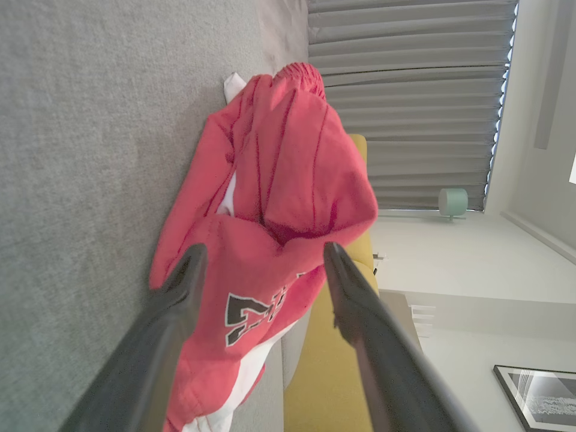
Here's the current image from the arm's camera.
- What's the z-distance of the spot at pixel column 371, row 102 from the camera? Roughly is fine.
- roughly 328 centimetres
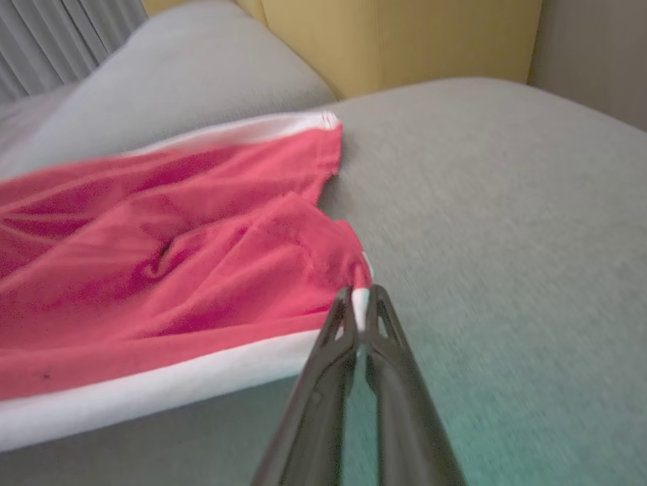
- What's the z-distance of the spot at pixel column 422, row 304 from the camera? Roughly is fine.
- roughly 15 centimetres
